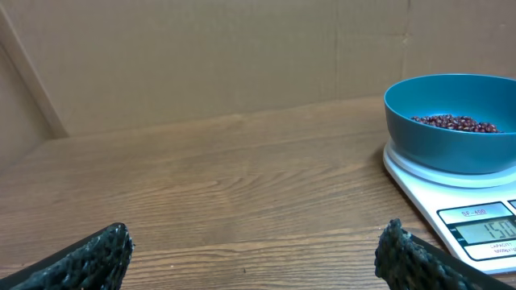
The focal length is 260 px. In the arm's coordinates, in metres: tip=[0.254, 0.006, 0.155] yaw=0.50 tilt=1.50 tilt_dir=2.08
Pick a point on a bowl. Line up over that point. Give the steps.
Bowl: at (451, 121)
Going straight down, the gripper lands: below the image
Error right in the image ≈ 0.237 m
Error up in the image ≈ 0.241 m
Image right, in the arm's axes = (cos(yaw), sin(yaw)) = (cos(0.50), sin(0.50)) = (0.878, 0.479)
Image up, in the arm's axes = (-sin(yaw), cos(yaw)) = (-0.479, 0.878)
Move = error right · image right + error up · image up = 0.237 · (0.878, 0.479) + 0.241 · (-0.479, 0.878) = (0.093, 0.325) m
New position = tip + move = (0.254, 0.006) + (0.093, 0.325) = (0.347, 0.331) m
Length of the move = √(0.093² + 0.325²) = 0.338 m
Lined up before moving (within 0.02 m)? 0.338 ≥ 0.02, so no
